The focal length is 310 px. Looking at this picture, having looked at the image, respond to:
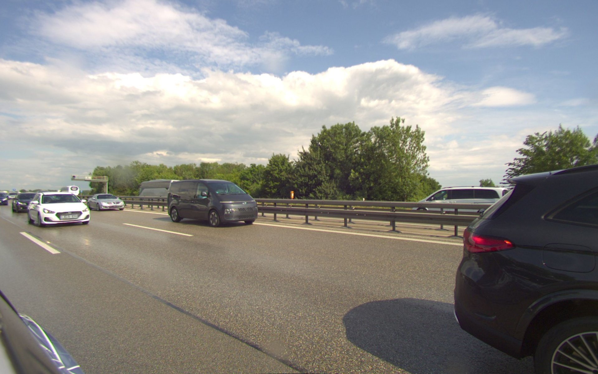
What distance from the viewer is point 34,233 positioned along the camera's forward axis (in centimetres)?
1132

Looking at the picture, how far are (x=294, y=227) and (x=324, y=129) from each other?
3689 cm

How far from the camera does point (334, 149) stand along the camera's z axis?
46131 mm

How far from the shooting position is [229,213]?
41.4ft

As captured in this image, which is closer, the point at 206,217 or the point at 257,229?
the point at 257,229

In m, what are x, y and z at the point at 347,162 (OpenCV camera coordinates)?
(7.91, -3.32, 46.21)

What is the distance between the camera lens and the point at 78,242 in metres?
9.14

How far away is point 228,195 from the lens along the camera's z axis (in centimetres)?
1337

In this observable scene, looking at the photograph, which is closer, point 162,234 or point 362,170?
point 162,234

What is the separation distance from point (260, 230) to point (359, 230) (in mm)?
3608

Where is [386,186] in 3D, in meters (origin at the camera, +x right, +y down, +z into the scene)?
(11.69, 0.03, 39.32)

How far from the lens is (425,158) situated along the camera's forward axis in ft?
123

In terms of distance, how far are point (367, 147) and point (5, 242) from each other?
133 ft

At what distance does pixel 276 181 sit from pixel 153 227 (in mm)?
38243

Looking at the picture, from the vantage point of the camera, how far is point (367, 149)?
146 ft

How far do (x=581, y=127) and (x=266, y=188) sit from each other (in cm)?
3868

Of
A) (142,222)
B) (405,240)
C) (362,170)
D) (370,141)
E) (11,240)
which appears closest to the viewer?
(405,240)

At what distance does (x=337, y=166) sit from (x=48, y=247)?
38.3 m

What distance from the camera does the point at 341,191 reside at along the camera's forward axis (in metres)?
45.6

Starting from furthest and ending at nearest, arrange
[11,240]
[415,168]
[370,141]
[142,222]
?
[370,141] > [415,168] > [142,222] > [11,240]

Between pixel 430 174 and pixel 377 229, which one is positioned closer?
pixel 377 229

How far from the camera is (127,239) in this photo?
941cm

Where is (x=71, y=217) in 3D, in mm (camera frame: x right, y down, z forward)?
(-9843, 1365, 13740)
